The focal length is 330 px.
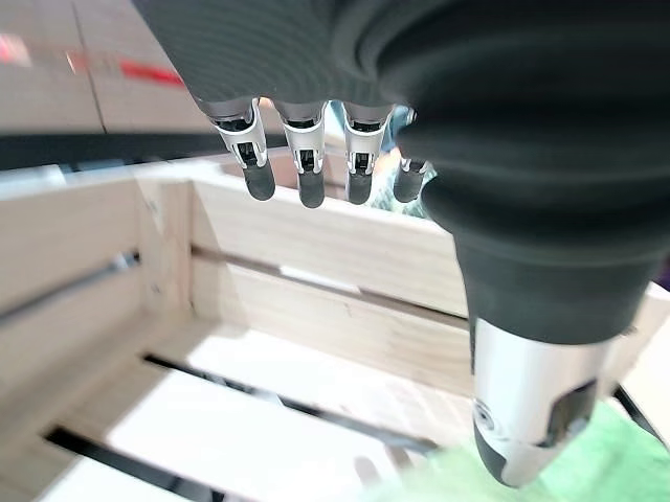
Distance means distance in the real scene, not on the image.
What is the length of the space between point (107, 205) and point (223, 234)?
88mm

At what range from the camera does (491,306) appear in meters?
0.069

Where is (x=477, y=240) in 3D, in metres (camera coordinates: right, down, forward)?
(0.025, -0.006, 0.061)

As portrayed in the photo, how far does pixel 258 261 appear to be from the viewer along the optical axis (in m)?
0.302

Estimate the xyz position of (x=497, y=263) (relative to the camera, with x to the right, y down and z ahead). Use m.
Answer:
(0.029, -0.001, 0.062)

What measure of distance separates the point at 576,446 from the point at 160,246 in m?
0.324

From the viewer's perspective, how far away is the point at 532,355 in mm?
67

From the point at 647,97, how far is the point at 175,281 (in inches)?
13.08

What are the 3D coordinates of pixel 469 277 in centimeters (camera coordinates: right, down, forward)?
(2.7, 0.1, 7.0)

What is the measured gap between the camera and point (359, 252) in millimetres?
279

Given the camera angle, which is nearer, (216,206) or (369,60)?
(369,60)

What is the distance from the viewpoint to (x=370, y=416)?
255 millimetres

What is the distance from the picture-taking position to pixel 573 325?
6.2cm

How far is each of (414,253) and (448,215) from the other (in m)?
0.209

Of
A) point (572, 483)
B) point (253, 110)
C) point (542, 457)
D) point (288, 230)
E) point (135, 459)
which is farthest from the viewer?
point (288, 230)

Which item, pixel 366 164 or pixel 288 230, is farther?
pixel 288 230

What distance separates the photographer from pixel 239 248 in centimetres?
30.0

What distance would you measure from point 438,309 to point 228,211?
7.91 inches

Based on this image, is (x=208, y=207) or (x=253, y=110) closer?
(x=253, y=110)

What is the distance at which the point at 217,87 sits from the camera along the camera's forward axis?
0.081 m

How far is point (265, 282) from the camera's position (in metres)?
0.307

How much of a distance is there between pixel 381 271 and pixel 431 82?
0.760 ft

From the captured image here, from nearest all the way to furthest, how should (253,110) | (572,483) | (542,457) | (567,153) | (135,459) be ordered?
(567,153), (542,457), (253,110), (572,483), (135,459)
